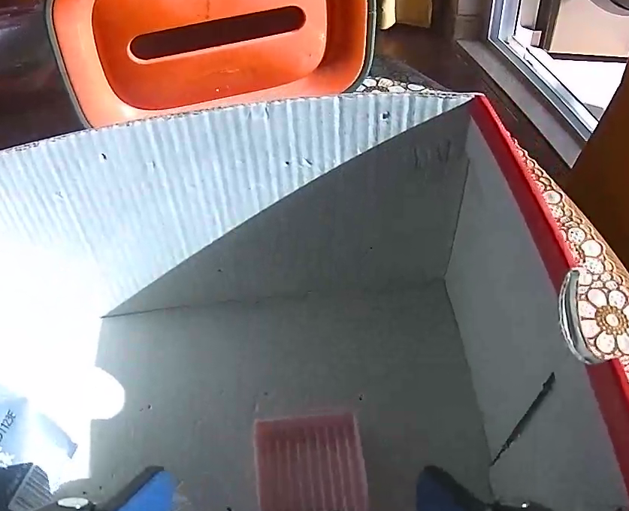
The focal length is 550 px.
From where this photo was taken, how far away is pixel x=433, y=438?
Approximately 22 cm
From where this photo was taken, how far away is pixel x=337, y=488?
Approximately 20 cm
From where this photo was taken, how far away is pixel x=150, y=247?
Approximately 23 cm
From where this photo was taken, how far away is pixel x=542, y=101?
Approximately 126 cm
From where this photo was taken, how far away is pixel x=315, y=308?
Approximately 26 cm
